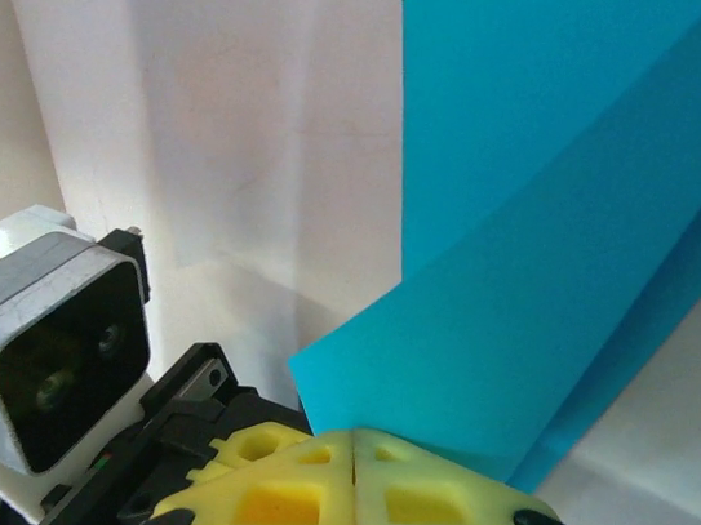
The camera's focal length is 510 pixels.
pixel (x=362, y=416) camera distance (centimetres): 9.6
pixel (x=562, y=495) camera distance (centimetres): 10.4
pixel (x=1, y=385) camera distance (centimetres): 9.5
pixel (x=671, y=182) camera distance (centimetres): 7.2
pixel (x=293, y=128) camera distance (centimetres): 15.3
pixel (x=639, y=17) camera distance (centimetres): 7.2
